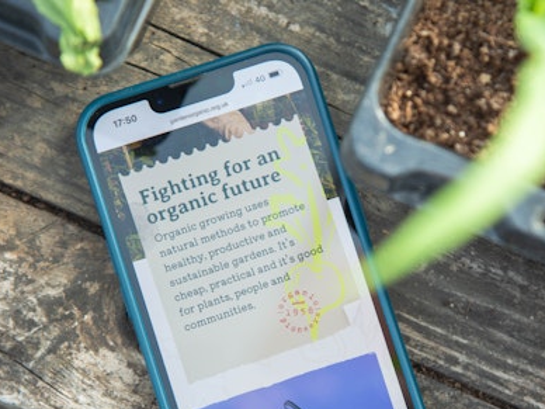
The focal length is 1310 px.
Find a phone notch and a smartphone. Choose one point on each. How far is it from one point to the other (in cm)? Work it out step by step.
Phone notch: pixel (190, 92), depth ≈ 39.3 cm
Smartphone: pixel (259, 311), depth ≈ 39.9 cm
Difference across the image ≈ 6.9 cm
Depth difference = 39.9 − 39.3 = 0.6 cm
Distance = √(difference across the image² + depth difference²) = √(6.9² + 0.6²) = 6.9 cm
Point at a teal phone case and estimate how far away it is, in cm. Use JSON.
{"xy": [152, 347], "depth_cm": 39.9}
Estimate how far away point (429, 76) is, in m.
0.347
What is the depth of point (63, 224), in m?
0.406
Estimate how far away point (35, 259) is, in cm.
40.6
